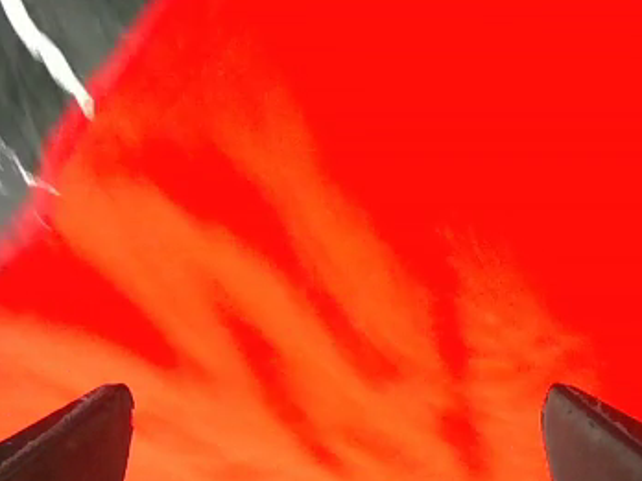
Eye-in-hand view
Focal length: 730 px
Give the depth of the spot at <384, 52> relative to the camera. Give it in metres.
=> 0.142
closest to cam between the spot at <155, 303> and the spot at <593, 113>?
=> spot at <593, 113>
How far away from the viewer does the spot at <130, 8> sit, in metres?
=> 0.161
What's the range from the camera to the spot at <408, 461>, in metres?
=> 0.213
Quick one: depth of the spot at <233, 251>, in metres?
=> 0.191
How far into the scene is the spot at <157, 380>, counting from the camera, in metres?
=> 0.235
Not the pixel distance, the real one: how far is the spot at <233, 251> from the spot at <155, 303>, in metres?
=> 0.039
